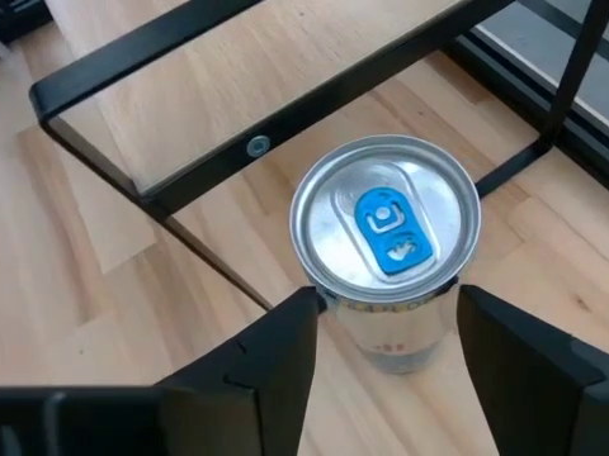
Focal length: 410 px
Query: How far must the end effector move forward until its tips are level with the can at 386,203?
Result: 11 mm from the fingertips.
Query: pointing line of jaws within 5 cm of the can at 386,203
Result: yep
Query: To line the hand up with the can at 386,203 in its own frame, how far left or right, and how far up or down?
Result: Go 1 mm to the left and 23 mm up.
